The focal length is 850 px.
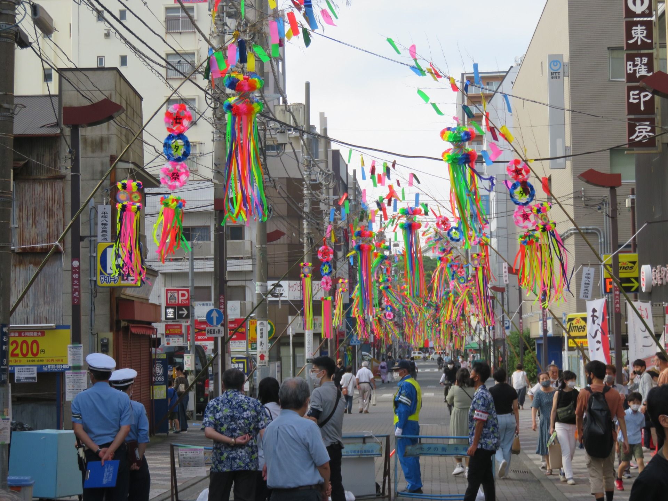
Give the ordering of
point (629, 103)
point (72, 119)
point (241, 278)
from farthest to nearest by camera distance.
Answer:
point (241, 278) > point (629, 103) > point (72, 119)

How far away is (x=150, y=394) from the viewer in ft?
77.3

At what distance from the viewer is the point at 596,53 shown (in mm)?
33656

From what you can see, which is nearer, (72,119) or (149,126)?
(72,119)

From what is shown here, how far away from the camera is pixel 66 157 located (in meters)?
19.5

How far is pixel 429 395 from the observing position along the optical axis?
42.2 meters

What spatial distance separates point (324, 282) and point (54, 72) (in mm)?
25724

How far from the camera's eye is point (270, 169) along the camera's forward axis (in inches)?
1988

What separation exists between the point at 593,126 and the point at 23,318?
2302 cm

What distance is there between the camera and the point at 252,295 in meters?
44.6

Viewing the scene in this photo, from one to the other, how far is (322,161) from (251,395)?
555 inches

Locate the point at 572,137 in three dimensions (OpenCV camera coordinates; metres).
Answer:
(9.30, -4.39, 33.31)

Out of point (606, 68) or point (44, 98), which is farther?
point (606, 68)

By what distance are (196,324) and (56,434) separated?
68.2ft

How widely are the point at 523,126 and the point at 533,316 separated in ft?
34.9

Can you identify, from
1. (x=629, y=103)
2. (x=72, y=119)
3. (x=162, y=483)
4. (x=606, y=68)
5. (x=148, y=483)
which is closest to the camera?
(x=148, y=483)

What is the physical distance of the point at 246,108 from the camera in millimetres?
11508

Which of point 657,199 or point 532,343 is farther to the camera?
point 532,343

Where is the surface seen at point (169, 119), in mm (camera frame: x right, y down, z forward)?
(-2412, -1921, 12555)

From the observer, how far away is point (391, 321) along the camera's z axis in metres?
66.9

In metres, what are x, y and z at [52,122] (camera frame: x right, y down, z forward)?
(-6.61, -3.00, 20.06)

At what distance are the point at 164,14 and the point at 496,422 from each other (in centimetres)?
4184

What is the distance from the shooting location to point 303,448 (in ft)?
21.0
